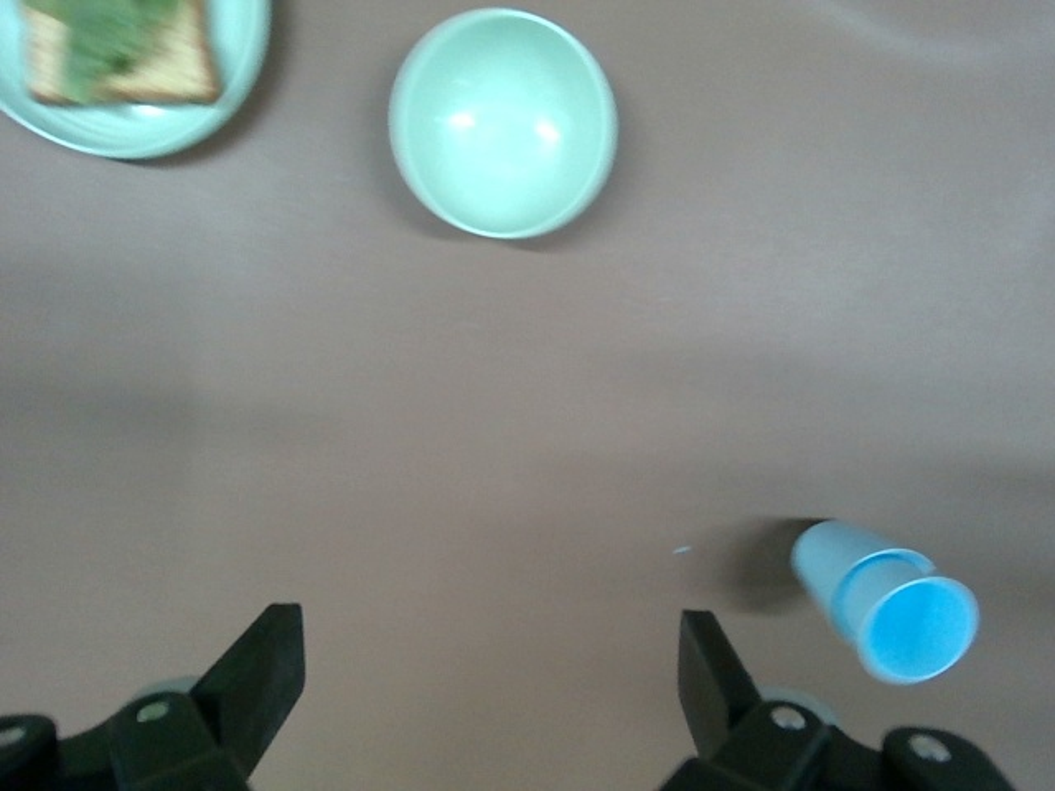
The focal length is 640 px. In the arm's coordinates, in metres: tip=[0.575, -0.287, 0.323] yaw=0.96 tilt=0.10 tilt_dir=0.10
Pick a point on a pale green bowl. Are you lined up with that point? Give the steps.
Pale green bowl: at (503, 124)
Where the gripper would land: (490, 414)
Offset right in the image ≈ 0.016 m
Offset up in the image ≈ 0.205 m
Image right, in the arm's axes = (cos(yaw), sin(yaw)) = (cos(0.96), sin(0.96)) = (0.574, 0.819)
Image up, in the arm's axes = (-sin(yaw), cos(yaw)) = (-0.819, 0.574)
Move = offset right · image right + offset up · image up = 0.016 · (0.574, 0.819) + 0.205 · (-0.819, 0.574) = (-0.159, 0.131) m
Goal = tip + move = (0.575, -0.287) + (-0.159, 0.131) = (0.416, -0.156) m
Length of the move = √((-0.159)² + 0.131²) = 0.206 m
Lined up (within 0.02 m)? 0.206 ≥ 0.02, so no
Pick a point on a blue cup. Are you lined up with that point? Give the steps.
Blue cup: at (910, 618)
Where the gripper would land: (490, 414)
Offset right in the image ≈ 0.288 m
Offset up in the image ≈ -0.140 m
Image right, in the arm's axes = (cos(yaw), sin(yaw)) = (cos(0.96), sin(0.96)) = (0.574, 0.819)
Image up, in the arm's axes = (-sin(yaw), cos(yaw)) = (-0.819, 0.574)
Move = offset right · image right + offset up · image up = 0.288 · (0.574, 0.819) + (-0.140) · (-0.819, 0.574) = (0.280, 0.156) m
Goal = tip + move = (0.575, -0.287) + (0.280, 0.156) = (0.855, -0.131) m
Length of the move = √(0.280² + 0.156²) = 0.321 m
Lined up (within 0.02 m)? 0.321 ≥ 0.02, so no
